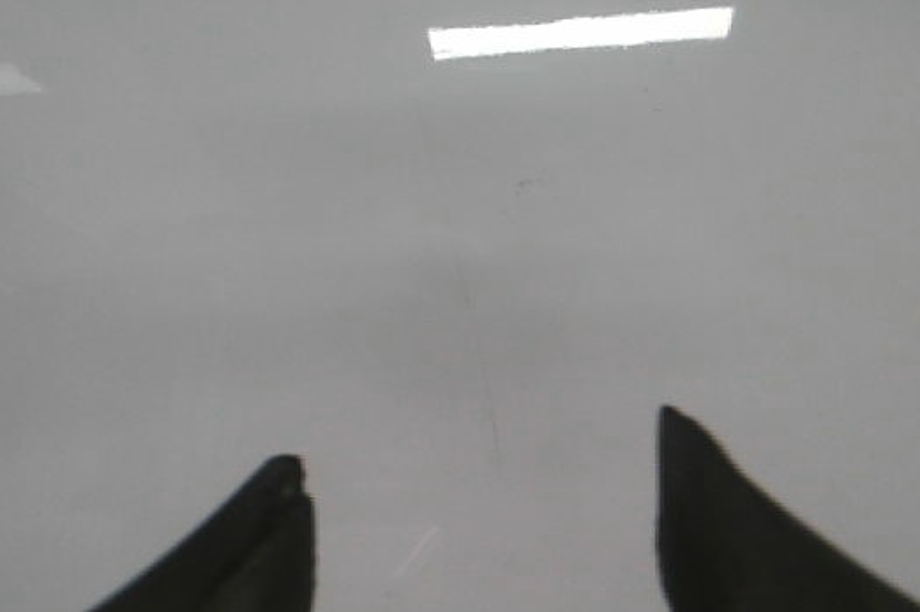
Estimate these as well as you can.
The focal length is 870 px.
Q: How far are the gripper fingertips from the whiteboard near (497,223)?
A: 39.4 cm
B: 21.3 cm
A: B: 21.3 cm
